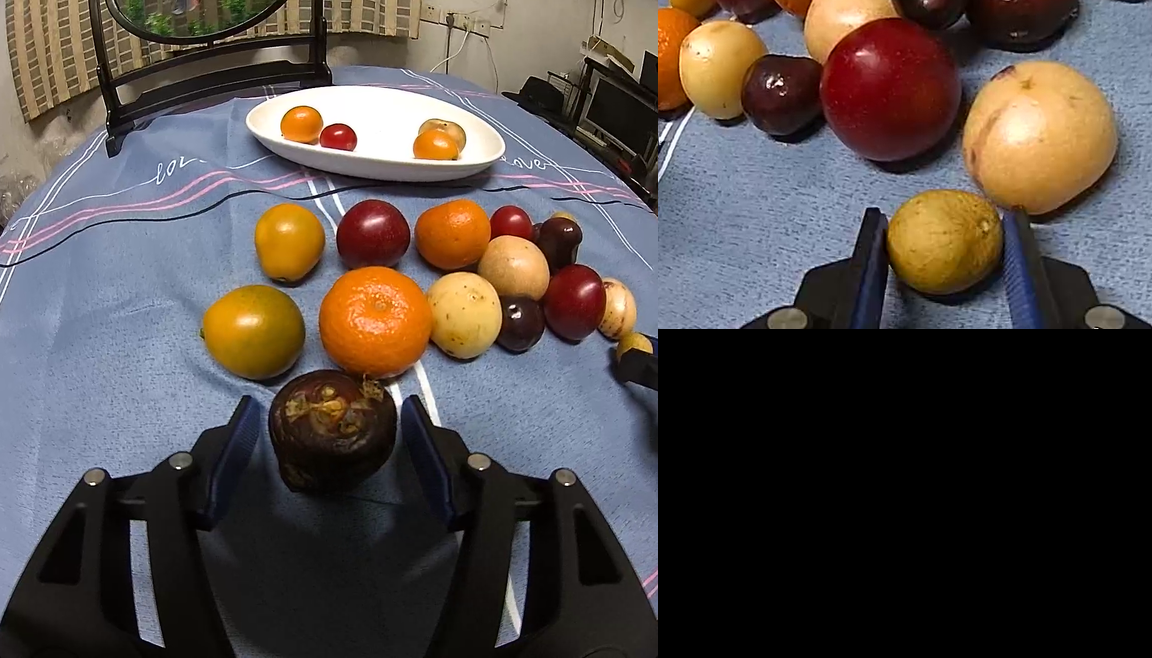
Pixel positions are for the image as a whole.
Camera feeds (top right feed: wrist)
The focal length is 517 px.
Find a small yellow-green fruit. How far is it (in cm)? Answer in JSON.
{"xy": [945, 239], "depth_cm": 11.0}
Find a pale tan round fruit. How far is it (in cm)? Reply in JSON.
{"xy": [1038, 135], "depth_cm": 12.0}
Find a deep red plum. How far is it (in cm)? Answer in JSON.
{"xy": [891, 90], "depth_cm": 13.7}
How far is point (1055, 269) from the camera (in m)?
0.093
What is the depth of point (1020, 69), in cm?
13.2
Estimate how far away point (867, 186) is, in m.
0.155
